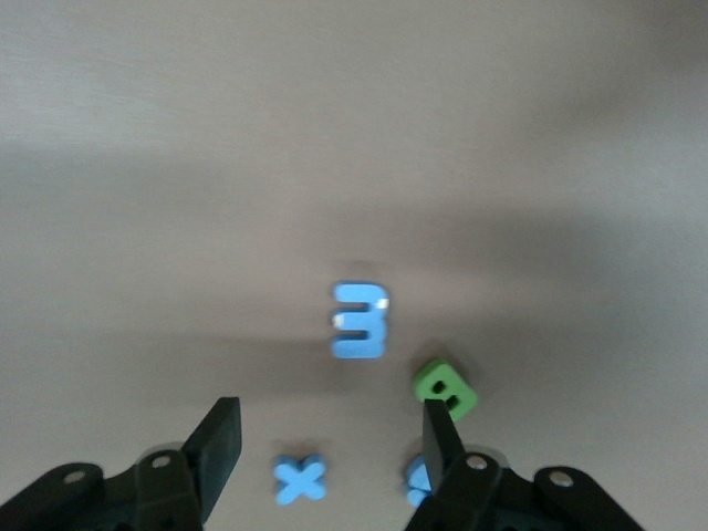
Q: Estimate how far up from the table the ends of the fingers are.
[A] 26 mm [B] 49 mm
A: [B]
